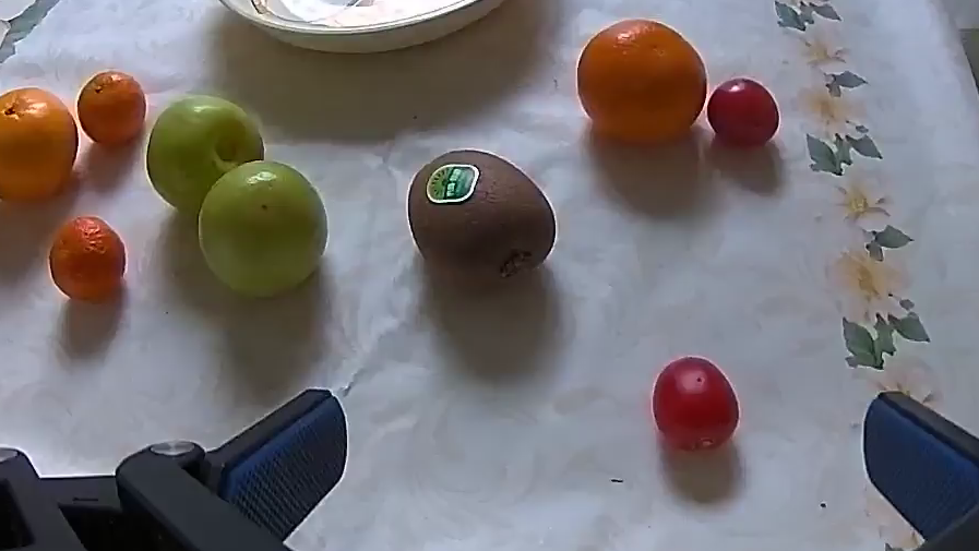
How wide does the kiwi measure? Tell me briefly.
5.5 cm or so.
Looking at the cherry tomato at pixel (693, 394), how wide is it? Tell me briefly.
I'd put it at 2.9 cm.
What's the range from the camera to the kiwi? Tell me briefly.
Roughly 29.3 cm.
